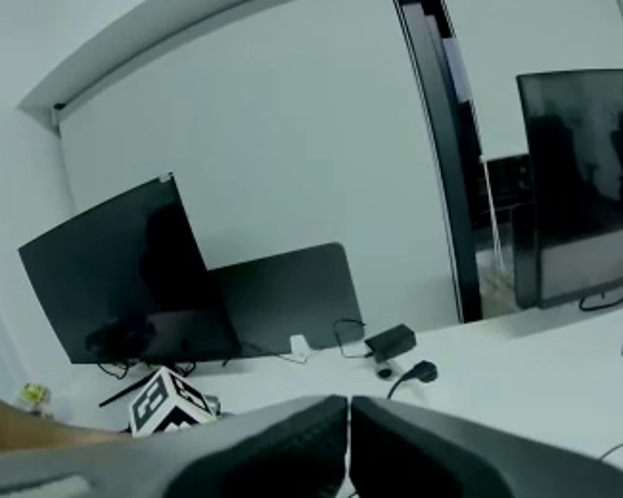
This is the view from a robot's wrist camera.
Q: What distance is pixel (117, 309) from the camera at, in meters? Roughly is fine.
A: ~0.60 meters.
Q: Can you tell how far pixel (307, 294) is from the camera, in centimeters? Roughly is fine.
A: ~63 centimeters.
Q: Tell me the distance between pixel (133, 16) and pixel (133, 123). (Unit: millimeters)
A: ~338 millimeters.
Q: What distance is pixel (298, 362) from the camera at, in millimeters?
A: ~652 millimeters.
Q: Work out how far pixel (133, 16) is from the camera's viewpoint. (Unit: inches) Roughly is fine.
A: ~26 inches.
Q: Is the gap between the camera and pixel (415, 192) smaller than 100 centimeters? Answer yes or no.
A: Yes.
